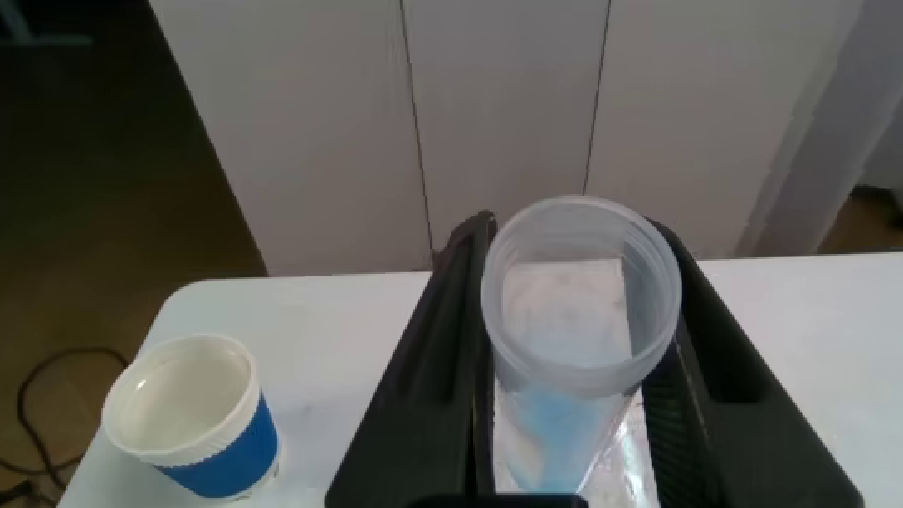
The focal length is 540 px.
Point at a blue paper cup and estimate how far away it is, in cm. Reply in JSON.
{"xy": [188, 414], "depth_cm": 30.4}
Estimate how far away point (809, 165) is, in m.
1.193
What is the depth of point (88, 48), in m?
2.509
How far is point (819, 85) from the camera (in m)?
0.886
